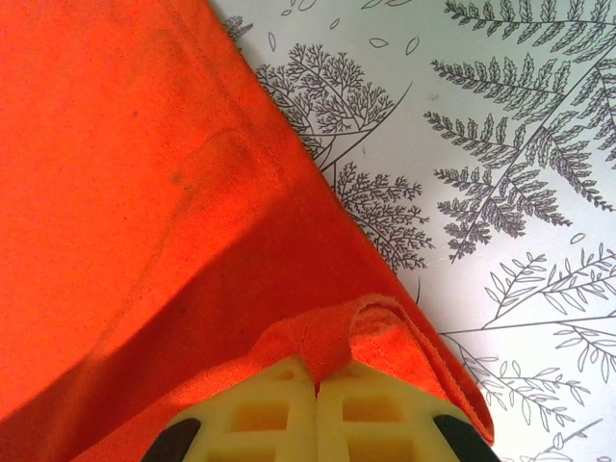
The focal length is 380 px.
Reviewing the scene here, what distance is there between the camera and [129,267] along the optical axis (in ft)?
0.558

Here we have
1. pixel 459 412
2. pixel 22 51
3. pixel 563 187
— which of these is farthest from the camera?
pixel 22 51

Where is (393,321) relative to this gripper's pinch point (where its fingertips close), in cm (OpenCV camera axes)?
(2.5, -0.7, 2.5)

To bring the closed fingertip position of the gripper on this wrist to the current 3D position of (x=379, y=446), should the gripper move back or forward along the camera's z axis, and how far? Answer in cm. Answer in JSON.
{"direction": "back", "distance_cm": 3.5}

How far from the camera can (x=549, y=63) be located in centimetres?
12.4

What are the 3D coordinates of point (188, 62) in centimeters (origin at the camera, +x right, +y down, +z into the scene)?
(-5.1, -7.0, 15.5)

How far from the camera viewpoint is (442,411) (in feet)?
0.210

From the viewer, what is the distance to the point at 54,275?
7.10 inches

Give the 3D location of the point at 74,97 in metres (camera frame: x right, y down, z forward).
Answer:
(-0.108, -0.061, 0.171)

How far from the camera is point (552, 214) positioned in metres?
0.128

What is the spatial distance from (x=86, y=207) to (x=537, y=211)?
0.619 feet

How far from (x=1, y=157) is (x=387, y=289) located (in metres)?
0.192

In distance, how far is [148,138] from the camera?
163mm

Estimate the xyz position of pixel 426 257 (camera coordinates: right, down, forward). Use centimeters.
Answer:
(4.3, 1.0, 14.0)

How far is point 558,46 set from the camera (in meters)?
0.122

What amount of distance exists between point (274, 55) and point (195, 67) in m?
0.034

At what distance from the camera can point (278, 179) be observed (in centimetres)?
14.9

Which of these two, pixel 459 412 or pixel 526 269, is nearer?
pixel 459 412

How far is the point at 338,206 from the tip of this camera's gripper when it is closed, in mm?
69

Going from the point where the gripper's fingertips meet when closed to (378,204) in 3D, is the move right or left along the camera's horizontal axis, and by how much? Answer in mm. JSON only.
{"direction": "right", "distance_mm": 25}

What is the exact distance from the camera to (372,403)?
71 millimetres

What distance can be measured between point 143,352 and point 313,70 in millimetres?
143

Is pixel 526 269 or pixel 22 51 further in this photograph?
pixel 22 51

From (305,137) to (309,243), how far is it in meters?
0.042

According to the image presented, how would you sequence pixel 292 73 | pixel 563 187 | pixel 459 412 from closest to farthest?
1. pixel 459 412
2. pixel 563 187
3. pixel 292 73

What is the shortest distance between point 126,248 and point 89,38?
95mm

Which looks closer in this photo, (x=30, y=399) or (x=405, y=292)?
(x=405, y=292)
